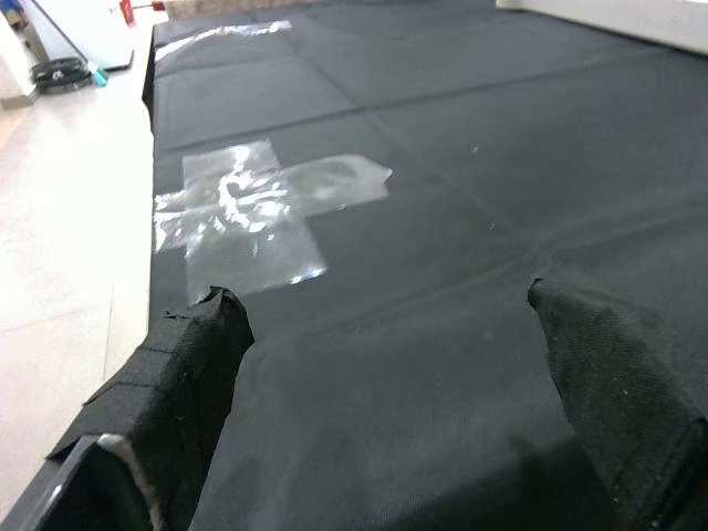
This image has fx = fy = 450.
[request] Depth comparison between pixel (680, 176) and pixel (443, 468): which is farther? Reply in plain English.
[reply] Pixel (680, 176), it's more distant.
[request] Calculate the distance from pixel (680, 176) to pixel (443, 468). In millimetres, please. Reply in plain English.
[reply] roughly 205mm
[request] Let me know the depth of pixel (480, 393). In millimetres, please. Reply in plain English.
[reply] That's 148mm.
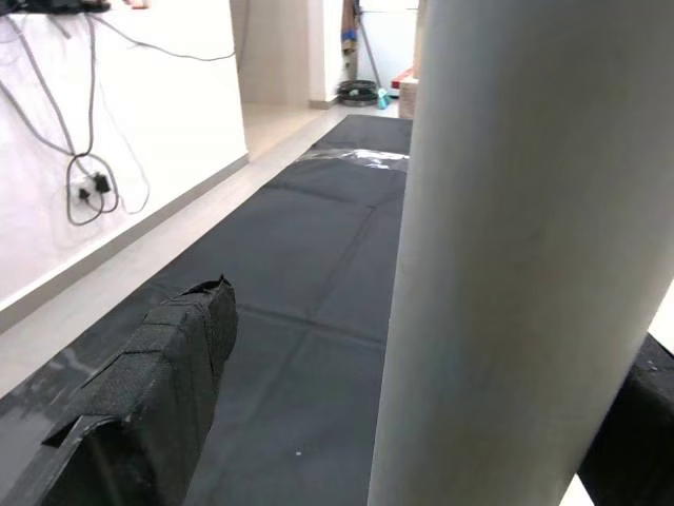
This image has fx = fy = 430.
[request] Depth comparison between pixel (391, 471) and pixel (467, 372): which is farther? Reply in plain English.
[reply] Pixel (391, 471), it's more distant.
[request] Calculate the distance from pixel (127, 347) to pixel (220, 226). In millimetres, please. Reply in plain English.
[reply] roughly 420mm
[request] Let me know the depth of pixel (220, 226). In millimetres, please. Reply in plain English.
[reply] That's 478mm.
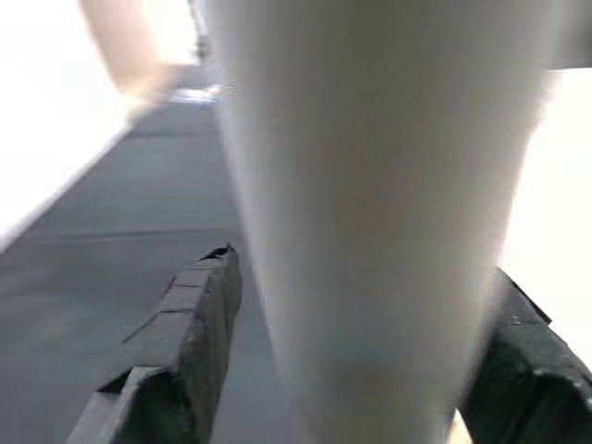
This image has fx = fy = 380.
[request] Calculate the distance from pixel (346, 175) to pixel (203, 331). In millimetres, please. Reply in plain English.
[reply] roughly 38mm
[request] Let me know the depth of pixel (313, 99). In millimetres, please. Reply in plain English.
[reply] That's 50mm.
